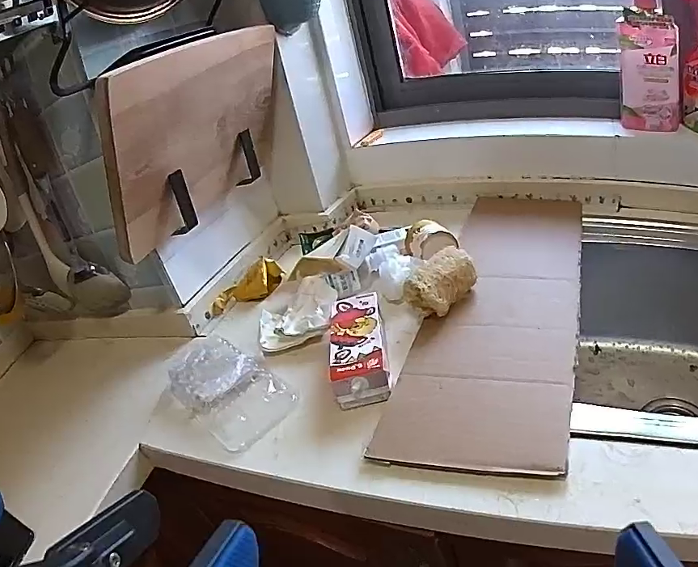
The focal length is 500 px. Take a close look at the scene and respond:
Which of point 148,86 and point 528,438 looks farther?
point 148,86

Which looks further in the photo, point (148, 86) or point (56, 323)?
point (56, 323)

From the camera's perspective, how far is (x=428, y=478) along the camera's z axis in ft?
1.195

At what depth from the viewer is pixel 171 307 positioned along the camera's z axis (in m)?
0.674

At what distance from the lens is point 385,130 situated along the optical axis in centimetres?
90.5

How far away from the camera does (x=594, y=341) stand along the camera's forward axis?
2.335 feet

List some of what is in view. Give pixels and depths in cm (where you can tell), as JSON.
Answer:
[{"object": "clear plastic clamshell", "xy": [227, 391]}, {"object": "loofah chunk", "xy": [441, 279], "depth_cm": 52.2}, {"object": "flat cardboard sheet", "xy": [491, 341], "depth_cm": 47.5}, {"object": "steel sink", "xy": [692, 333], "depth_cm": 62.4}, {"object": "yellow wrapper", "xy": [256, 279], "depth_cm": 68.8}, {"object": "red drink carton", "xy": [358, 349], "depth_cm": 47.2}]

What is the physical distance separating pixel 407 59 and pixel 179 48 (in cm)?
52.0

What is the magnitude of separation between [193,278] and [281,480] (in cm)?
36.4

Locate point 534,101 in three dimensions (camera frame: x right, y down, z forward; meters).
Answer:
(0.300, -0.328, 0.780)

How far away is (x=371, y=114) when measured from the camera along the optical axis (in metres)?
0.914

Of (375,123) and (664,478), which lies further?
(375,123)

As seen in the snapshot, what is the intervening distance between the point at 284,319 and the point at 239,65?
348 millimetres

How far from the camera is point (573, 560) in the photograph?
34.4cm

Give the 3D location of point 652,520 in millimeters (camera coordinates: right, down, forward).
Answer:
(211, 161, 271)

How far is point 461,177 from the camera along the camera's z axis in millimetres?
795

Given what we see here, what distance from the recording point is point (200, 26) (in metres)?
0.654

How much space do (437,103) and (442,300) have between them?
520 millimetres
